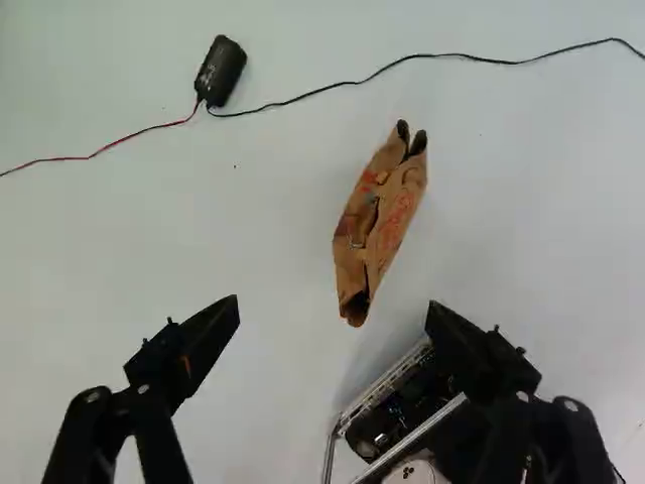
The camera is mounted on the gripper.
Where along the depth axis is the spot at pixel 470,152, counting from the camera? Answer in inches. It's about 27.3in away.
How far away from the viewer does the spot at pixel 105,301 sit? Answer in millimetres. I'd estimate 929mm.
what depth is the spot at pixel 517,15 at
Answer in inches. Roughly 24.9in.
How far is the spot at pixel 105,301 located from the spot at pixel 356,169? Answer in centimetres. Roughly 107.5cm.
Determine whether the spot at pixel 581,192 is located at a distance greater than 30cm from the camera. yep
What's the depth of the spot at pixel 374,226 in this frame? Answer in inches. That's 17.7in.
